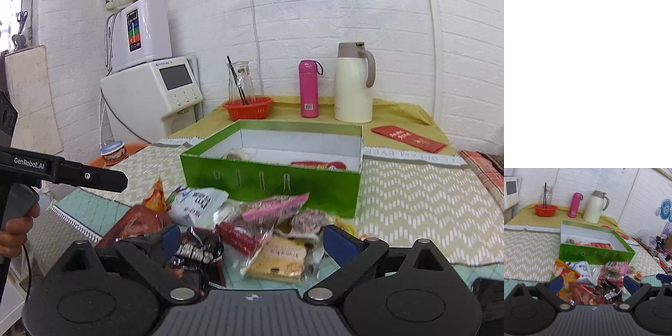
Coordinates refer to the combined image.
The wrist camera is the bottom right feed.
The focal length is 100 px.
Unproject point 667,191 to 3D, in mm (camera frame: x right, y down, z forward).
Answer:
(1003, -787, 829)

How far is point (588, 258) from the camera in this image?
0.324 m

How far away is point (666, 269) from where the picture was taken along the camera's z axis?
0.675m

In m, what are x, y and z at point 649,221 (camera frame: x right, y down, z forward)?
(0.759, -0.384, 1.051)

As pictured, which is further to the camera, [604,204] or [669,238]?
[669,238]

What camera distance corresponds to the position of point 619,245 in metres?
0.473

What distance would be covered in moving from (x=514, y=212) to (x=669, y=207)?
1810 mm

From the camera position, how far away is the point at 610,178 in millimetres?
690

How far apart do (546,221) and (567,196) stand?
0.315 metres

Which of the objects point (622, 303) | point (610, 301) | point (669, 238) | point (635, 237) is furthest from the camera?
point (669, 238)

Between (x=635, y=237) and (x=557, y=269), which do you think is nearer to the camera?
(x=557, y=269)

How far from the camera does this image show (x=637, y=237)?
114.6cm

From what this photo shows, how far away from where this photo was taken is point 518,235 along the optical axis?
14.23 inches

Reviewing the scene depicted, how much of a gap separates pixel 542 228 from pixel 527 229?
0.268 feet

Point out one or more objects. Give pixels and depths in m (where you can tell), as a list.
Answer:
- small clear-wrapped sweet (570, 240)
- orange packet (563, 274)
- dark brown wrapper (590, 295): 0.198 m
- red packet (601, 245)
- box (596, 254): 0.323 m

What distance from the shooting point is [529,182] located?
54.8 cm

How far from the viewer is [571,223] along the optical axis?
0.454m

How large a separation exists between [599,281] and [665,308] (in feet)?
0.781
